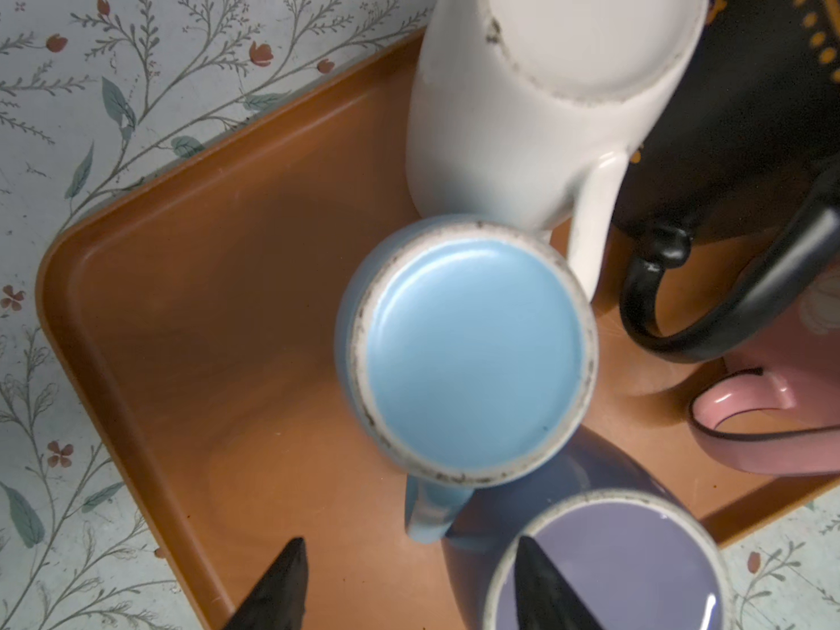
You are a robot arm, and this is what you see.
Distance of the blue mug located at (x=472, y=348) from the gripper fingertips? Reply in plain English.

Distance from the claw tips to the blue mug located at (x=472, y=348) is estimated at 0.052 meters.

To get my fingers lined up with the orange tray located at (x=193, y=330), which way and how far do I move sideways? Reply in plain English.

Measured sideways from the fingers, the position of the orange tray located at (x=193, y=330) is 0.104 meters left.

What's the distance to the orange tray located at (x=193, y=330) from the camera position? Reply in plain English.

Judging by eye, the orange tray located at (x=193, y=330) is 0.188 meters from the camera.

